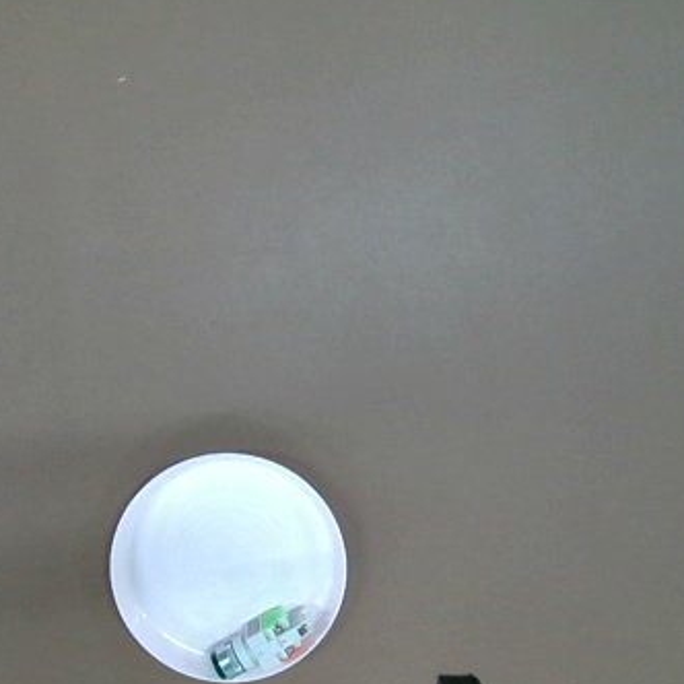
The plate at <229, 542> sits 63.2 centimeters from the camera.
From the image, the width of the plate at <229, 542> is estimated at 18.2 centimeters.
